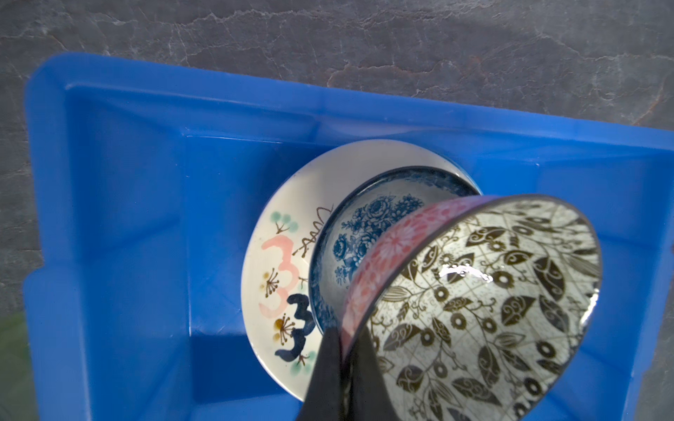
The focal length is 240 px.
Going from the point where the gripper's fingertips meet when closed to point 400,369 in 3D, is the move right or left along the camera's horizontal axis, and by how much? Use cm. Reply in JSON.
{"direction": "right", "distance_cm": 3.3}

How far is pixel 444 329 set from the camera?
14.1 cm

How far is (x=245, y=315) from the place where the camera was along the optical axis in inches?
6.35

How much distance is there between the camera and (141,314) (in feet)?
0.446

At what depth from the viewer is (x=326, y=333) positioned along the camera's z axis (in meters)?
0.084

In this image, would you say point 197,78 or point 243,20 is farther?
point 243,20

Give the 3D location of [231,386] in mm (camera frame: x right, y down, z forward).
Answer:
(-97, 149, 210)

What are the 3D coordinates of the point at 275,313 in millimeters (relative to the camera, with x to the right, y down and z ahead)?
(-48, 73, 174)

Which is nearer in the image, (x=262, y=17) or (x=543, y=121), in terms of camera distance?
(x=543, y=121)

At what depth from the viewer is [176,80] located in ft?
0.310

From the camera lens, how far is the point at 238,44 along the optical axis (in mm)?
183

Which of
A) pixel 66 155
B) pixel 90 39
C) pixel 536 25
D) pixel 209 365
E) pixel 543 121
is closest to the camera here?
pixel 66 155

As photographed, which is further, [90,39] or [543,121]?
[90,39]

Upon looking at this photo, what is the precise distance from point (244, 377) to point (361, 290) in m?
0.198

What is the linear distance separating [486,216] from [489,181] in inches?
5.97

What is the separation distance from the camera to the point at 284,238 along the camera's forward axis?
170 mm

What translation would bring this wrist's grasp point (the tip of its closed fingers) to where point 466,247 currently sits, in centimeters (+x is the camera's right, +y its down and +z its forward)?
(6.9, -3.0, 3.6)

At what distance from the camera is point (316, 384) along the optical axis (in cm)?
6.3

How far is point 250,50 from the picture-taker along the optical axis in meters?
0.185

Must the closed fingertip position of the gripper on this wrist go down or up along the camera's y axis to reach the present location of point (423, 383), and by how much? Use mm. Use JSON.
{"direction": "down", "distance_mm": 40}

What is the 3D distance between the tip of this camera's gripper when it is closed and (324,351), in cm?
2.1

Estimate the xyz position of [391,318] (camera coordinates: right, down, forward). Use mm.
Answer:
(28, 59, 134)

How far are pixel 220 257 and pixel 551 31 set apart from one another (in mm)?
374

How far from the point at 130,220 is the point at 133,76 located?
70mm

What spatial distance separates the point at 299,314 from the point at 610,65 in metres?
0.404

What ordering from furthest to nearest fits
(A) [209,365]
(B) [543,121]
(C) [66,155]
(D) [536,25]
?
(D) [536,25] > (A) [209,365] > (B) [543,121] > (C) [66,155]

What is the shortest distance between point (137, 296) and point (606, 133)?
0.947 feet
